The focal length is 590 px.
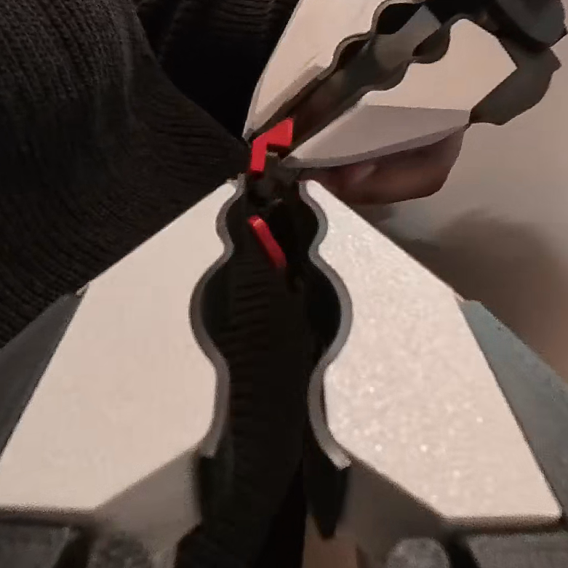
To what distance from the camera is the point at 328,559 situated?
20.7 centimetres

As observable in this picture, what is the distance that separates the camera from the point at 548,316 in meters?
0.238

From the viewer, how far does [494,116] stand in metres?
0.180

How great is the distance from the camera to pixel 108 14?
248 millimetres

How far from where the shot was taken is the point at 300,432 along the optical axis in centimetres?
23.2

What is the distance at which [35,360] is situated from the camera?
0.272 ft

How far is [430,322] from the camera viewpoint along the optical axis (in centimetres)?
9.1

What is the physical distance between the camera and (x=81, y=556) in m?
0.064
